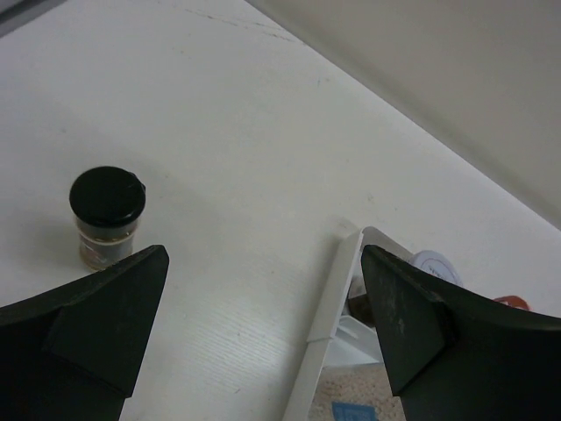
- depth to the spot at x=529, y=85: 50.1 centimeters
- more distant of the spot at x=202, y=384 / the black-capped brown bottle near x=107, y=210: the spot at x=202, y=384
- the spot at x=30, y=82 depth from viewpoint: 31.7 centimeters
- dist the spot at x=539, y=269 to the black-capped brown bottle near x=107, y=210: 64.1 centimeters
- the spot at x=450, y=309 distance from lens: 7.7 centimeters
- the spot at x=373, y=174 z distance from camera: 47.0 centimeters
